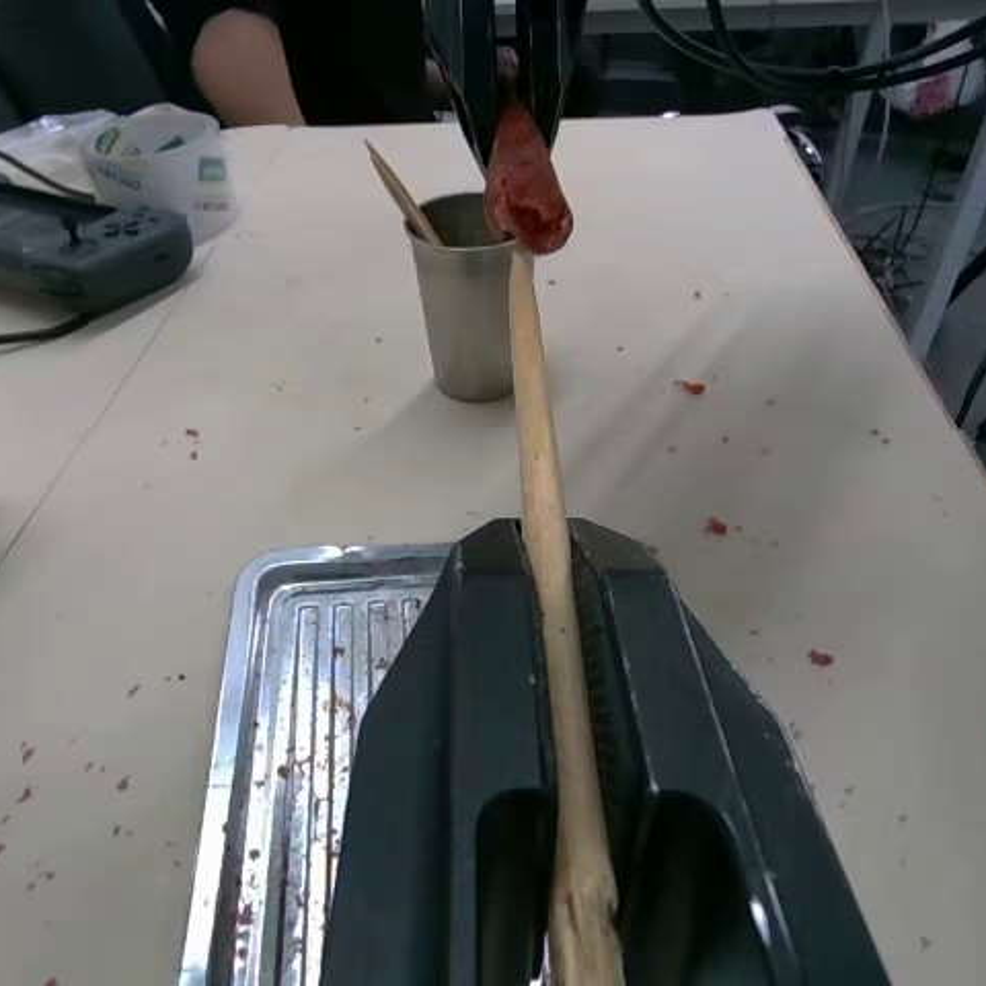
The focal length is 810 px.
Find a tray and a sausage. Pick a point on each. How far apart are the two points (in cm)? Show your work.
Tray: at (325, 617), depth ≈ 28.8 cm
Sausage: at (512, 210), depth ≈ 16.3 cm
Gap across the image ≈ 11.8 cm
Depth gap = 28.8 - 16.3 = 12.5 cm
Straight-line distance = sqrt(gap across the image^2 + depth gap^2) = sqrt(11.8^2 + 12.5^2) = 17.2 cm
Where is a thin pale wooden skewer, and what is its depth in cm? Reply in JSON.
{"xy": [580, 919], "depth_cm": 6.2}
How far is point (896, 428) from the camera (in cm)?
35.9
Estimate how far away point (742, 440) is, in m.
0.358
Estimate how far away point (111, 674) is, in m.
0.279
